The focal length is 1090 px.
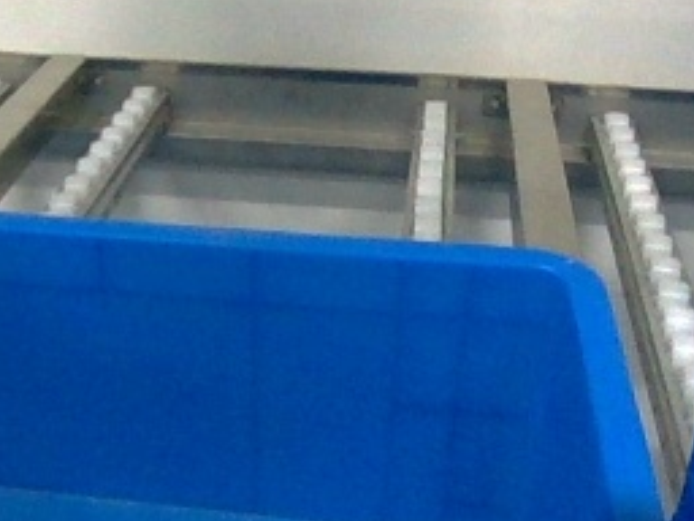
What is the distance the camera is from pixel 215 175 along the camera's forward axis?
1.118 meters

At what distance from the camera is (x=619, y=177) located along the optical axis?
3.123 ft

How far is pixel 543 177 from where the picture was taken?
87.7 centimetres

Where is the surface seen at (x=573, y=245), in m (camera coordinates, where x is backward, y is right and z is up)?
(-0.788, 0.158, 0.008)

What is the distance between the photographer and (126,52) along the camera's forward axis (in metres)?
1.099

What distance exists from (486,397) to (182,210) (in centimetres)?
69.7

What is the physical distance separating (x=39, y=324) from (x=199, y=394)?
8.1cm

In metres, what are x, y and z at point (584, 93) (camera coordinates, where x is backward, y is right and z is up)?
(-1.065, 0.221, 0.154)

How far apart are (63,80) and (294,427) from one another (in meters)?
0.628

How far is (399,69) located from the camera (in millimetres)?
1080

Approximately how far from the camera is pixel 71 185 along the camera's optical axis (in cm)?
89.2

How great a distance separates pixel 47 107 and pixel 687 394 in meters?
0.608

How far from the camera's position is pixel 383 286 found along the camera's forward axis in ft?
1.531

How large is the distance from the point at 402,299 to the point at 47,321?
0.532ft

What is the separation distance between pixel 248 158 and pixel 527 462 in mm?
653

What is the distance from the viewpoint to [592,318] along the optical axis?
428 mm

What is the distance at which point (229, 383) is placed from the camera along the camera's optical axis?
1.631ft

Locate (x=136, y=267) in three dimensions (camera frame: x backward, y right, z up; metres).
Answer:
(-0.472, -0.092, -0.004)
